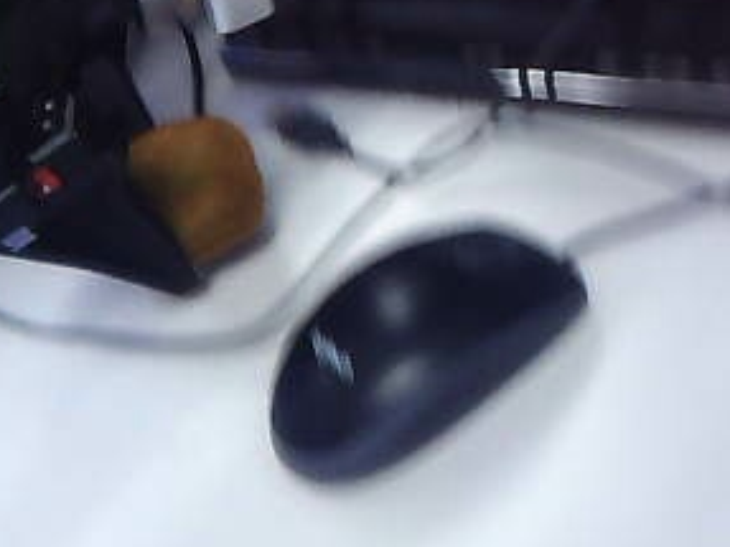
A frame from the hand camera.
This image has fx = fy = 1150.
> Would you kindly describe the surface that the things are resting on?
They are resting on a smooth white surface, which looks like a desk or tabletop.
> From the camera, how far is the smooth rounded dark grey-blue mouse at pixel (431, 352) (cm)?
34.0
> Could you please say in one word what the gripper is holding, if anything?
Nothing
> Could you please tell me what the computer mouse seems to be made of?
Smooth, shiny plastic
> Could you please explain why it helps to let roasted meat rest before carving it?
Resting helps the meat hold on to its juices, so less liquid runs out when it is cut.
